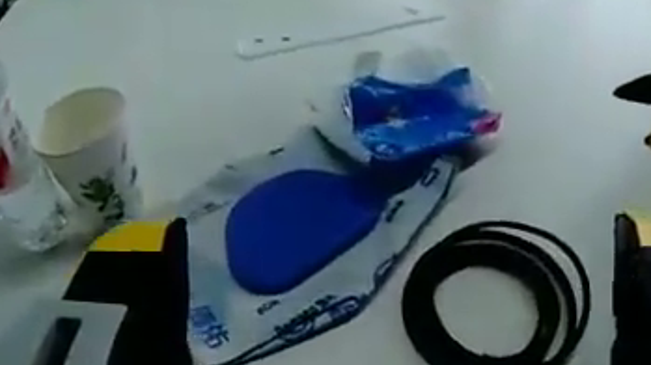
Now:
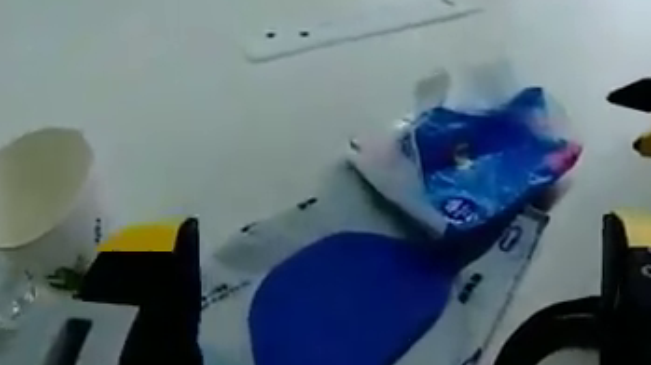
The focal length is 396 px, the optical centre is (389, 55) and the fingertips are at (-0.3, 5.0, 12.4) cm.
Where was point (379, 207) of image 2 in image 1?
[330, 154]
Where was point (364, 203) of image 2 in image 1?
[320, 152]
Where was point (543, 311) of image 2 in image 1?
[456, 233]
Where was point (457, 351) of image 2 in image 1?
[380, 255]
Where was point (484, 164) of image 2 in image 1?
[412, 123]
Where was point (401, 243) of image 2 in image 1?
[343, 177]
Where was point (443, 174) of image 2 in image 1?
[375, 127]
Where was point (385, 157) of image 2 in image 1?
[333, 114]
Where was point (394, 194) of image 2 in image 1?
[338, 140]
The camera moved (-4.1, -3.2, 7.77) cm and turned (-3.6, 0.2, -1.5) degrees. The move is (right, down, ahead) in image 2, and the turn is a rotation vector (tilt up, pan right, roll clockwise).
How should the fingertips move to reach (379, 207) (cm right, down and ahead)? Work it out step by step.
Match in image 1: (330, 154)
Lens distortion: small
Without the rotation = (330, 154) rotated by (3.6, -0.2, 1.5) degrees = (327, 126)
Parallax in y = 126 - 207 = -81 px
Pixels from centre = 126 - 55 = 71 px
Depth = (focal length × move down - pixels from centre × move ahead) / parallax = (396 × (-3.2) - 71 × 7.77) / (-81) = (-1267.2 - 551.67) / (-81) = -1818.87 / (-81) = 22.5 cm
Right of the camera ≈ -0.6 cm
Down from the camera ≈ 9.1 cm
From the fingertips = (right, down, depth) - fingertips = (-0.6, 9.1, 22.5) - (-0.3, 5.0, 12.4) = (-0.3, 4.1, 10.1) cm
Between the fingers? no
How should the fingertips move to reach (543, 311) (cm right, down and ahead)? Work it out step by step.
Match in image 1: (456, 233)
Lens distortion: too large to triangulate
Estimated depth ≈ 16.5 cm
Right of the camera ≈ 8.2 cm
Down from the camera ≈ 13.5 cm
From the fingertips = (right, down, depth) - fingertips = (8.2, 13.5, 16.5) - (-0.3, 5.0, 12.4) = (8.5, 8.5, 4.1) cm
Between the fingers? no
